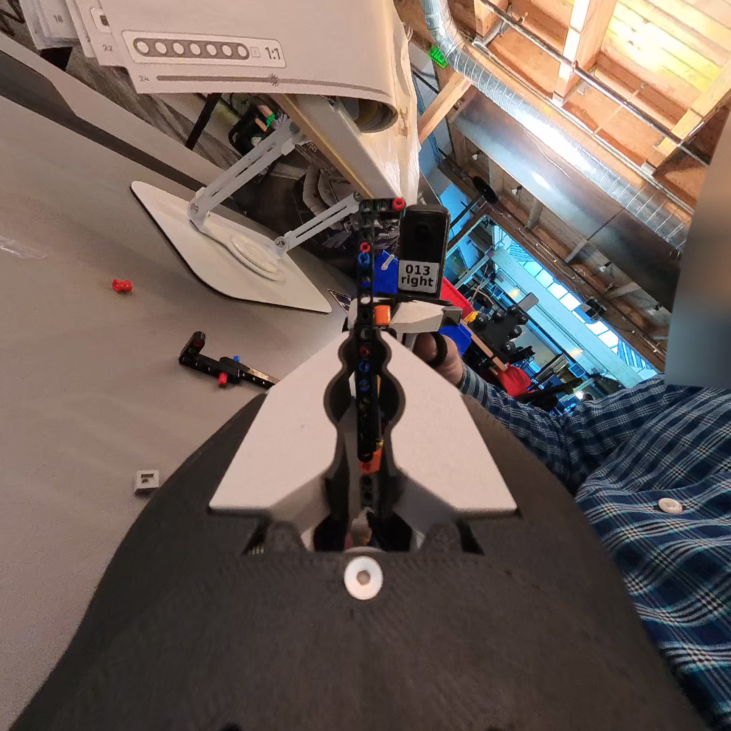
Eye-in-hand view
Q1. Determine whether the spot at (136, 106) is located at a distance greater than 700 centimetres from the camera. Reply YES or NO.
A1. NO

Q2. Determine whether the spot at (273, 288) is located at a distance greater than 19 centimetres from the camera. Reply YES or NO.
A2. YES

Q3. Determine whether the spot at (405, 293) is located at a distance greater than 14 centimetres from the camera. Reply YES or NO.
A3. YES

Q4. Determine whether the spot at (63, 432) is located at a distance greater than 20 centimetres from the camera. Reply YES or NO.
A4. NO

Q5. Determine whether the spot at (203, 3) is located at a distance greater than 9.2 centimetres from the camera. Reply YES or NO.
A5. YES

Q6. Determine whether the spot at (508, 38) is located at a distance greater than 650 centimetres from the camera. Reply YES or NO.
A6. NO

